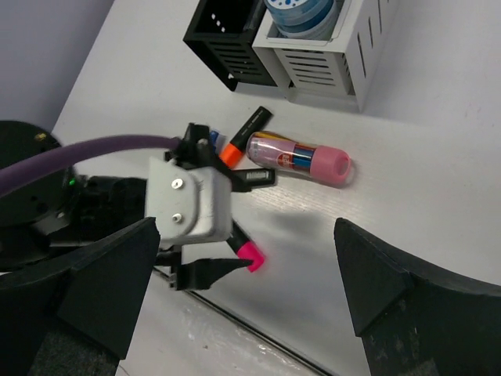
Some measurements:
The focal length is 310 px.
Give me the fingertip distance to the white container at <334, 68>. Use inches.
About 10.1 inches straight-line.

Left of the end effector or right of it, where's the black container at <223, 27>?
Confirmed: left.

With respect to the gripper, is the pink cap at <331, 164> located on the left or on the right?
Right, that's it.

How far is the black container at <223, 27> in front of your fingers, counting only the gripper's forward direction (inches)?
I'd say 14.5 inches.

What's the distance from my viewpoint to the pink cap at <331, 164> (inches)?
Approximately 14.1 inches.

